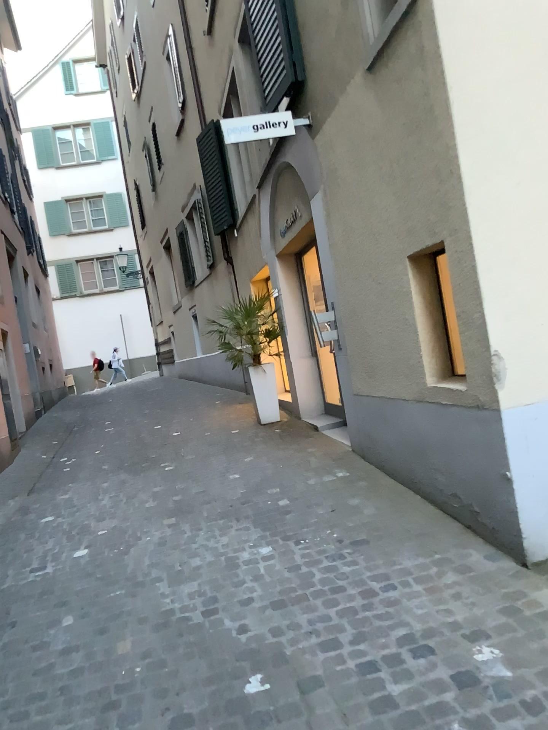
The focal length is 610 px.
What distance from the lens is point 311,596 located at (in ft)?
9.01

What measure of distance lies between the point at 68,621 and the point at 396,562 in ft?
5.20

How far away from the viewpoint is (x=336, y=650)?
7.58ft

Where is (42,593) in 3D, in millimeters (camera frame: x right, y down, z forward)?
(-1231, 1265, 3270)

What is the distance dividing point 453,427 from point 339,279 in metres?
1.79

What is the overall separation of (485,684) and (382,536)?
132 centimetres

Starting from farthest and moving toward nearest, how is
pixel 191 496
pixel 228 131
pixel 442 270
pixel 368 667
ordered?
pixel 228 131 → pixel 191 496 → pixel 442 270 → pixel 368 667

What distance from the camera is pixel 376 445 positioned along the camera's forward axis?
4531 mm

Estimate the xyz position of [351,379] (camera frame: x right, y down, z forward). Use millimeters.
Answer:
(630, 179, 4910)

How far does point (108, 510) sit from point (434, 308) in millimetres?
2784

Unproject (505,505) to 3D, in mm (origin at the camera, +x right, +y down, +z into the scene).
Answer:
(1062, 676, 2791)

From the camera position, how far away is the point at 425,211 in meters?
3.17

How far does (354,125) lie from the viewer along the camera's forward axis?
390 centimetres

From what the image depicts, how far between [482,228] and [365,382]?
203 centimetres

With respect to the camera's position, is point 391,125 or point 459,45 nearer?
point 459,45

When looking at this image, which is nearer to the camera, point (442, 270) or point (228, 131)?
point (442, 270)

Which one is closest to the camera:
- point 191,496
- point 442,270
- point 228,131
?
point 442,270

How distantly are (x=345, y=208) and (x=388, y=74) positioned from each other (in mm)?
1094

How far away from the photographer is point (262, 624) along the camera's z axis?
2.57m

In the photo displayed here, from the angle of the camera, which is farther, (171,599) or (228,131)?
(228,131)

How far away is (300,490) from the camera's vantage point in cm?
429

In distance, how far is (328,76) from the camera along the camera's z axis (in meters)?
4.23

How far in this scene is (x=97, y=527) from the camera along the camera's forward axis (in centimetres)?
419
